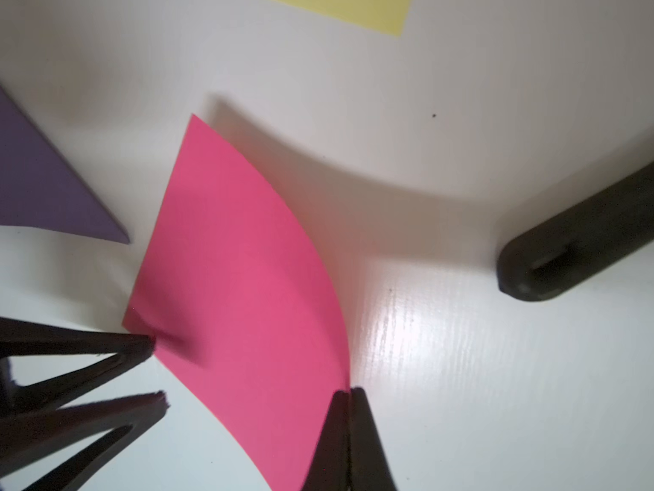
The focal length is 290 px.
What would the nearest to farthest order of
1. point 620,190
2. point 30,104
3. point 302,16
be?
point 620,190, point 302,16, point 30,104

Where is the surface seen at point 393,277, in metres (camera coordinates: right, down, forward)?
(0.033, 0.014, 0.137)

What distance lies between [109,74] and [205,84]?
5.1cm

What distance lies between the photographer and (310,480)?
65 millimetres

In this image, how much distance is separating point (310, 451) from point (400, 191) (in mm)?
149

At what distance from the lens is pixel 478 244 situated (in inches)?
4.82

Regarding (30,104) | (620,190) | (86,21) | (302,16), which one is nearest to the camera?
(620,190)

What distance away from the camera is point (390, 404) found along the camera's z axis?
0.507ft

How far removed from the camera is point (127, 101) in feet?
0.477

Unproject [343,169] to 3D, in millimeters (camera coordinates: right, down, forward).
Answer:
(8, -32, 129)

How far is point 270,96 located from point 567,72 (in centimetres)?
11.6

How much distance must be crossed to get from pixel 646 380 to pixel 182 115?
238 millimetres

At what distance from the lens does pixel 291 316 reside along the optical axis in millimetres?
147

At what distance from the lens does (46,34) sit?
0.148 meters

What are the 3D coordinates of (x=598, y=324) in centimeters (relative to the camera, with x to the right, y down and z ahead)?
(11.9, 3.2, 11.8)

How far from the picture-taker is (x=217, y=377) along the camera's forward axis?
173 millimetres

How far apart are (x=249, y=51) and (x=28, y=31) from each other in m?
0.118

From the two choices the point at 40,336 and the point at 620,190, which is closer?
the point at 620,190

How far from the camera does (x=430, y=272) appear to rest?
0.431 feet

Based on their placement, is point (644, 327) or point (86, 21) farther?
point (86, 21)

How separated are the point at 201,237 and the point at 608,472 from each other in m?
0.229

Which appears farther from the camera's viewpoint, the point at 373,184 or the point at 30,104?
the point at 30,104

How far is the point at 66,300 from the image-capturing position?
0.634ft
